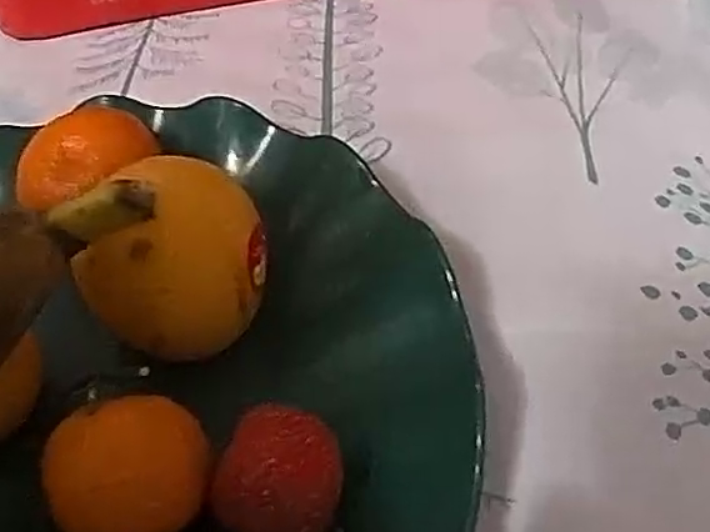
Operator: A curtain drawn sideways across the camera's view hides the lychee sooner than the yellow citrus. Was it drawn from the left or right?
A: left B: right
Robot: B
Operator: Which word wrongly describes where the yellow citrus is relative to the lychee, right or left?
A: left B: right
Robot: B
